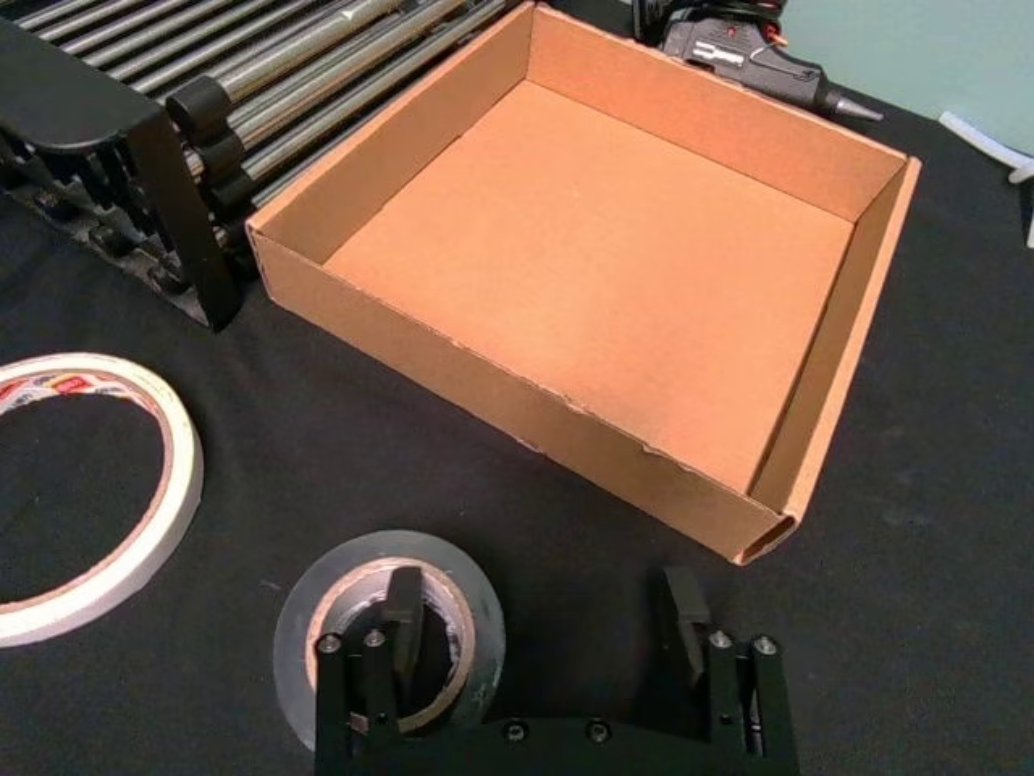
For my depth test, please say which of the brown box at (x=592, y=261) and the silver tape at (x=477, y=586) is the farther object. brown box
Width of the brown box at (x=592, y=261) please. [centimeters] 20.1
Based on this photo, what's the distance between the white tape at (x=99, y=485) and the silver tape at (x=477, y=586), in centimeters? 12.6
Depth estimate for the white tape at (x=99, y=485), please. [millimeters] 200
